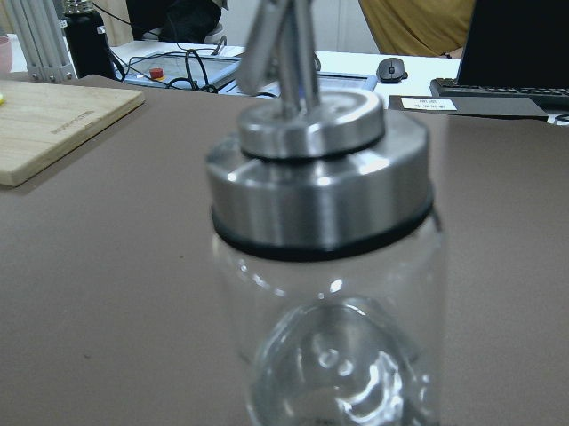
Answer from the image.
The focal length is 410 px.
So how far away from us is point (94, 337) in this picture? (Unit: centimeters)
25.2
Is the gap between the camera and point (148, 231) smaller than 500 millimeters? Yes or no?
Yes.
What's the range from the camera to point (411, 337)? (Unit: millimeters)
246
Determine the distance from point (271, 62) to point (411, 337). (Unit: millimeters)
176
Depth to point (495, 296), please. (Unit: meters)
0.274
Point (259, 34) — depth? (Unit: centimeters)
20.0
